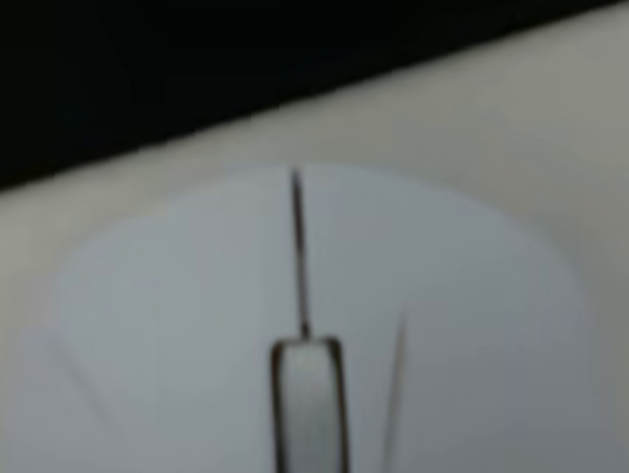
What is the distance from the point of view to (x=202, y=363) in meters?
0.092

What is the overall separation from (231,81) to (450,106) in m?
0.032

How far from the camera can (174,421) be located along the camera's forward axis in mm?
91

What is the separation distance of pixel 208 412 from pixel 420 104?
7.7 centimetres

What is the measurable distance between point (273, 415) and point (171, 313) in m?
0.013

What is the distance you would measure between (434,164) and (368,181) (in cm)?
6.2

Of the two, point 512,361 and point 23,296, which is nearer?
point 512,361

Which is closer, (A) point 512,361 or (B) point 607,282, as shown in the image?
(A) point 512,361

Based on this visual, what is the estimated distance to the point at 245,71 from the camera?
0.491ft

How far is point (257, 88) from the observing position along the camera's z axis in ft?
0.493

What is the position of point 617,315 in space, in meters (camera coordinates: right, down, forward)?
(0.047, 0.012, 0.165)

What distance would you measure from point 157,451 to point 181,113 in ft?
0.227

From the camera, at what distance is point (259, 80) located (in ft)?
0.492

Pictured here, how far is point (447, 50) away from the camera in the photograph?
0.505 feet

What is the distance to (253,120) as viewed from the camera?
15.2cm

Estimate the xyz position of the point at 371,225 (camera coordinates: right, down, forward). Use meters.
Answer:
(0.005, -0.001, 0.096)

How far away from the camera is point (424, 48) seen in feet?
0.502

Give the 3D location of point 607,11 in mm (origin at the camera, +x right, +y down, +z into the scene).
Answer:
(42, -32, 158)

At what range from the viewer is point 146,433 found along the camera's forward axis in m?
0.091
